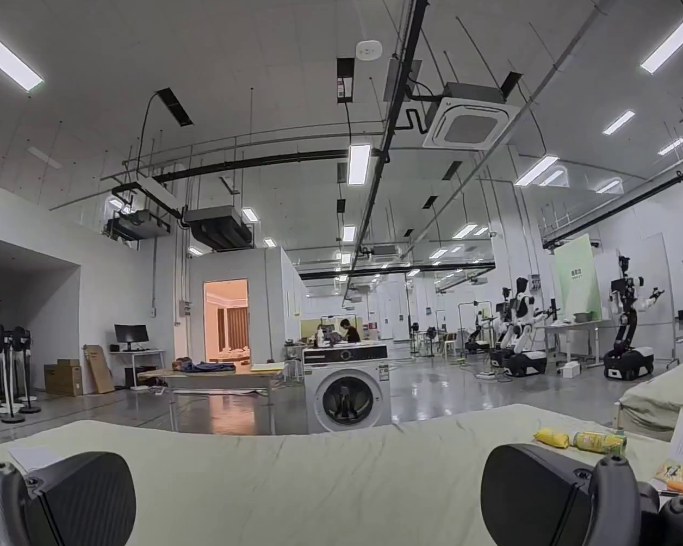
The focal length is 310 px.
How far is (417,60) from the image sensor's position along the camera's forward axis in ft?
14.619

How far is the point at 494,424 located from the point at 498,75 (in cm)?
629.9

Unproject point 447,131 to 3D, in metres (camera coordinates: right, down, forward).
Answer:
(1.384, -1.824, 3.606)

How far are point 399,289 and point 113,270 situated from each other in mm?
7080

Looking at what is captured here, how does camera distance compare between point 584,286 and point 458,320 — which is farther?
point 458,320

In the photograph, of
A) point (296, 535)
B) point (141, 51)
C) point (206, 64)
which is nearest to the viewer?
point (296, 535)

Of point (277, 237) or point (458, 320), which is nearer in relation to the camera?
point (458, 320)

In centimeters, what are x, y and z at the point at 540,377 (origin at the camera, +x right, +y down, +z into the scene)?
(305.1, 148.4, 389.9)

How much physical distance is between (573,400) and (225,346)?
724.0 centimetres

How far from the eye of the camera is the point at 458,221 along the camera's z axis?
9.218 meters

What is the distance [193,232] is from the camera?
19.688 ft

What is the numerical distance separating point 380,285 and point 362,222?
5.936 ft

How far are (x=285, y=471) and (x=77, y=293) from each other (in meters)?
5.651

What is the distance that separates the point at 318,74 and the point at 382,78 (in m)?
1.162

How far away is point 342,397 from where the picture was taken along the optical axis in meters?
2.124

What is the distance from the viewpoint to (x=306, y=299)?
833.6cm

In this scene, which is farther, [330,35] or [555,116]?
[555,116]

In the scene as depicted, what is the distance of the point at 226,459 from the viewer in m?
0.771

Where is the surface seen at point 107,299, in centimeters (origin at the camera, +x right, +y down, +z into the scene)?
(-453.0, 43.2, 484.0)

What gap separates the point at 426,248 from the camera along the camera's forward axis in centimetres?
928.3

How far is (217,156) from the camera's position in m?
6.596

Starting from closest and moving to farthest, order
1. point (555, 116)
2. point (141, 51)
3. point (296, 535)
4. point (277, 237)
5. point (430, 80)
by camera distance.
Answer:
1. point (296, 535)
2. point (141, 51)
3. point (430, 80)
4. point (555, 116)
5. point (277, 237)

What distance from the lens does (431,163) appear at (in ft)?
26.796
